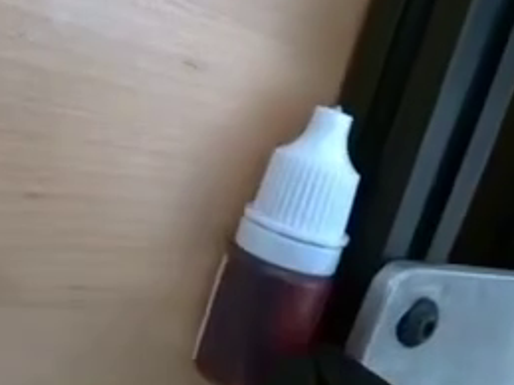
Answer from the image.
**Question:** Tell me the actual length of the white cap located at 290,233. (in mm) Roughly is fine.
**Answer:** 28

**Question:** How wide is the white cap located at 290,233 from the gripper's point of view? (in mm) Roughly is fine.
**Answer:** 16

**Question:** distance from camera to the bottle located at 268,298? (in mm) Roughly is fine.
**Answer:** 109

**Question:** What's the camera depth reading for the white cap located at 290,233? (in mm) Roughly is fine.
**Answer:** 107

